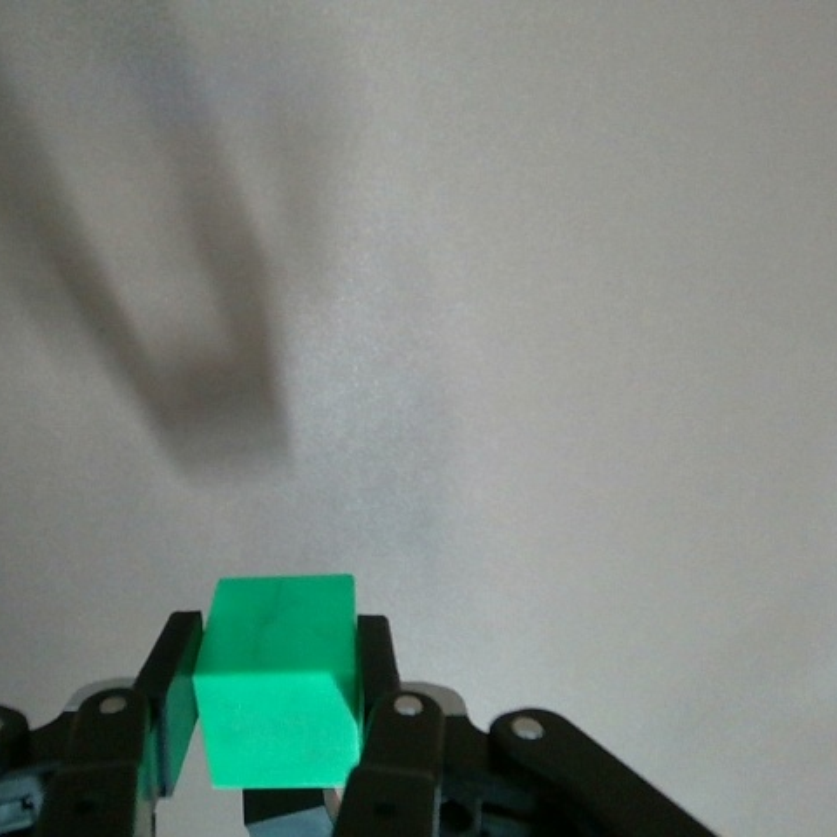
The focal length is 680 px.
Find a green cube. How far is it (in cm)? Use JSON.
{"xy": [276, 682], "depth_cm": 13.0}
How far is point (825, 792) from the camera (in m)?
0.370
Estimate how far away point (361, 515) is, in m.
0.244
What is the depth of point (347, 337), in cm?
20.7
